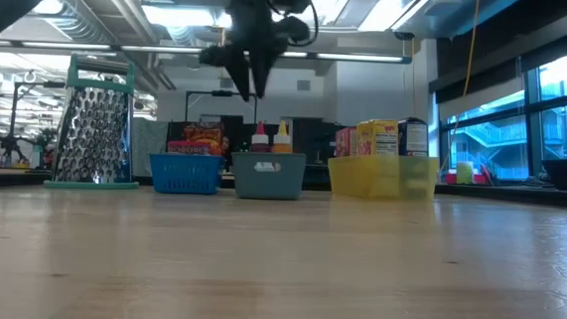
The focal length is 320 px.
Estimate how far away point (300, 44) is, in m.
0.473
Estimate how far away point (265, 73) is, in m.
0.481
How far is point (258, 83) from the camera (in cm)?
47.2
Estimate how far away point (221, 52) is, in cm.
50.7
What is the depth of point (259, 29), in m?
0.476
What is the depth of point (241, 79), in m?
0.497
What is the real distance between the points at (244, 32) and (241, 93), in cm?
9.0
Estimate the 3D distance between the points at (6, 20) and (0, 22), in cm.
0.8
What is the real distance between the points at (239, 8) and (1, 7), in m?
0.304
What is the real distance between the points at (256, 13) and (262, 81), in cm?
10.1
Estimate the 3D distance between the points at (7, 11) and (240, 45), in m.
0.306
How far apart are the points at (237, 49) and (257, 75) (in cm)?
7.0
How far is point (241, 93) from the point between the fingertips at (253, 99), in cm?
2.1
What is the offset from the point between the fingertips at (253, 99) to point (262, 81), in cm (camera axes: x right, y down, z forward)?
1.3, -2.5, -1.4
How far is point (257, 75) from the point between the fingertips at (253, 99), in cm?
4.1
